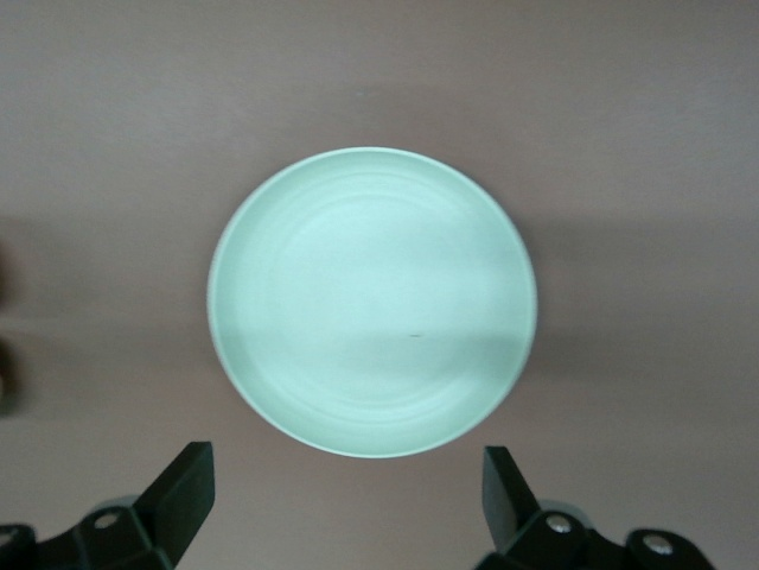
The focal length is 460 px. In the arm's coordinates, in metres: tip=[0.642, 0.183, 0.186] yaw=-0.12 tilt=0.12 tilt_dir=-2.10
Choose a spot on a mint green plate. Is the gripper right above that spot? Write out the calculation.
Mint green plate: at (372, 305)
Spot straight below the gripper: (377, 312)
Error right in the image ≈ -0.003 m
Error up in the image ≈ 0.006 m
Image right, in the arm's axes = (cos(yaw), sin(yaw)) = (cos(-0.12), sin(-0.12)) = (0.993, -0.120)
Image up, in the arm's axes = (-sin(yaw), cos(yaw)) = (0.120, 0.993)
Move = error right * image right + error up * image up = -0.003 * (0.993, -0.120) + 0.006 * (0.120, 0.993) = (-0.002, 0.006) m
New position = tip + move = (0.642, 0.183) + (-0.002, 0.006) = (0.640, 0.189) m
Length of the move = sqrt((-0.002)^2 + 0.006^2) = 0.006 m
Lined up (within 0.02 m)? 0.006 < 0.02, so yes
